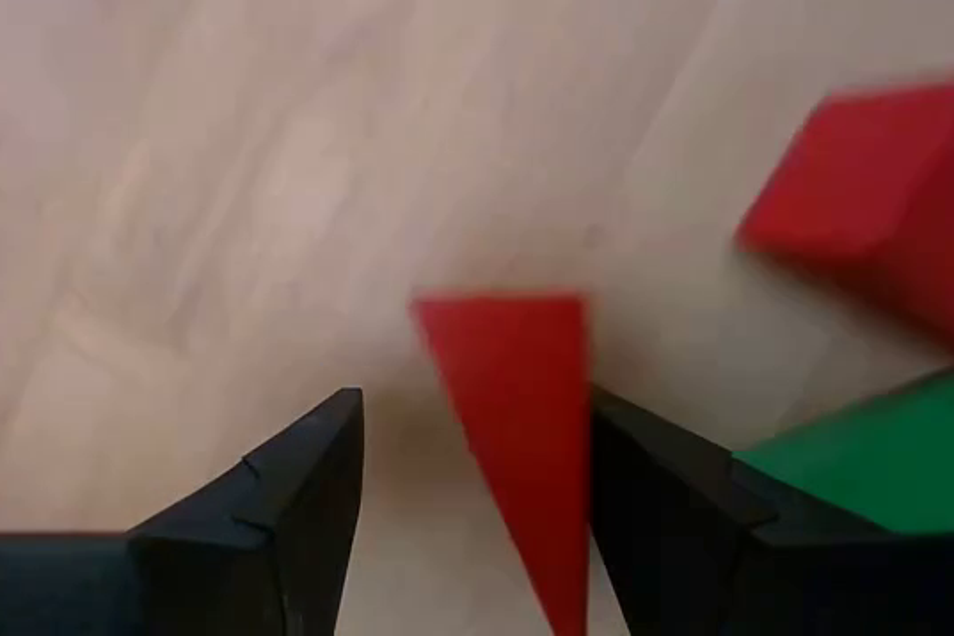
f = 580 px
Input: In this wrist-cam shot, is the green block at (880, 459) right of the fingers? Answer yes or no.
Output: Yes.
Input: How do I reposition the tool tip sideways and up or down so it's aimed at the red block at (505, 341) (centimeters)? Positive means left and down.
Output: (-0.5, -2.2)
